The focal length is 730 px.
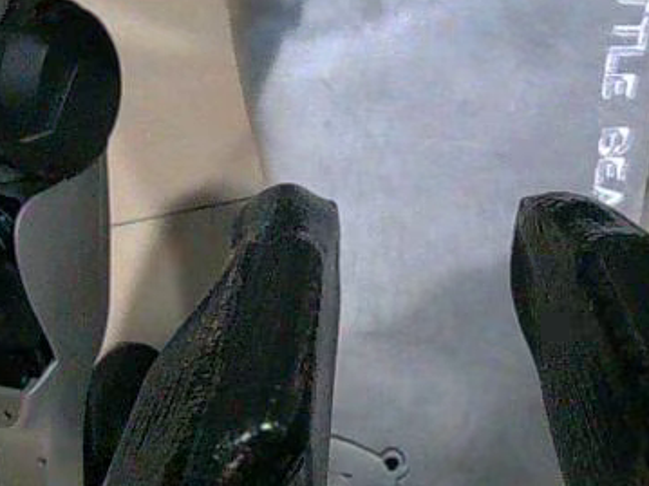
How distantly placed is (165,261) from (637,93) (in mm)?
428

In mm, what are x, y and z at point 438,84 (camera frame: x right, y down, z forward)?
(55, -76, 338)

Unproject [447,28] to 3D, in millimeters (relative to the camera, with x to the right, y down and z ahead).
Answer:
(59, -102, 331)

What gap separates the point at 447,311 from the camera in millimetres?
370

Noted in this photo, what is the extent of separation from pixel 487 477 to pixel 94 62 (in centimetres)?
29.2

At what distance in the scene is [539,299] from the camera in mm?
93

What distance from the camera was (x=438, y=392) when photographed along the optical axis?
38.3 cm

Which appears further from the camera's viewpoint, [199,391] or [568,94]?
[568,94]

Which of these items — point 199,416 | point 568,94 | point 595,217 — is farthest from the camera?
point 568,94

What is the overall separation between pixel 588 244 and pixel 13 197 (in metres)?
0.313

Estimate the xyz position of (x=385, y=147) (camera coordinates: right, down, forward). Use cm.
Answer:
(3.1, -4.8, 35.4)

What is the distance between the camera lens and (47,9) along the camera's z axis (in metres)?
0.310

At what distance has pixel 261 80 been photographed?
14.55 inches

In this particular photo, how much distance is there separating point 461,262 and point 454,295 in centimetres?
1.8

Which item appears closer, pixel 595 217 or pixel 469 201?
pixel 595 217

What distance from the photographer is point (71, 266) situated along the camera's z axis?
38.1cm

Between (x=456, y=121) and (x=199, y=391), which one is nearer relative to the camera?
(x=199, y=391)

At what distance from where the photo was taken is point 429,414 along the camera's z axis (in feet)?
1.272

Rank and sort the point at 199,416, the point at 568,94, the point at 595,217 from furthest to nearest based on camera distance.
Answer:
1. the point at 568,94
2. the point at 595,217
3. the point at 199,416

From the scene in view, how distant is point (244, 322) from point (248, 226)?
0.062 ft

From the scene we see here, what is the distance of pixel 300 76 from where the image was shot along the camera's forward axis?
35.8cm

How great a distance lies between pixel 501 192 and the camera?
34.8 cm

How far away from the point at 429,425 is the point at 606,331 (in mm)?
336
